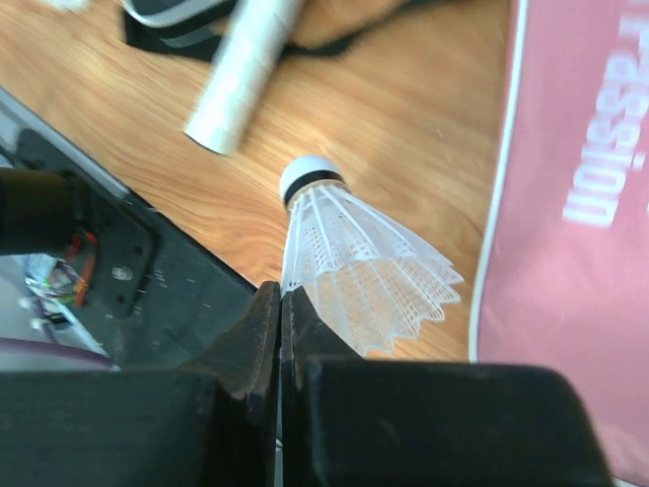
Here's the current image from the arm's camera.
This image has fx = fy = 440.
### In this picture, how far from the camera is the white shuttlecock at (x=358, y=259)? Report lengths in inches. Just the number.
5.8

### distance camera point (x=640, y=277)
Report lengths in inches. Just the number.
6.1

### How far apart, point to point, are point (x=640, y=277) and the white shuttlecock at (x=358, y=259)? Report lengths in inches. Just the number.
3.7

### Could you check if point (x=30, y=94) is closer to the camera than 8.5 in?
No

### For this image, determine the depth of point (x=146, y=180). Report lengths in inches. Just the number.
11.6

